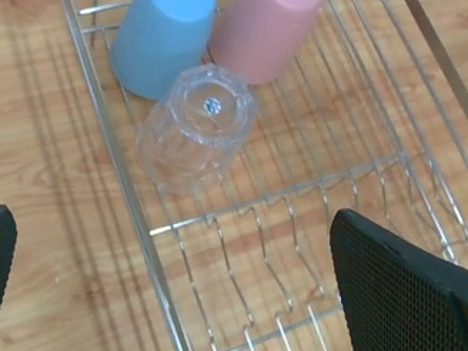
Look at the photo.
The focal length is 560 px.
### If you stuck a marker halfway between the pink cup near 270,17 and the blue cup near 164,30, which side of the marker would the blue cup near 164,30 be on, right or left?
left

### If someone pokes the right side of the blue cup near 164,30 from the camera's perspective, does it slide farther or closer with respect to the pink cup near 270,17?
farther

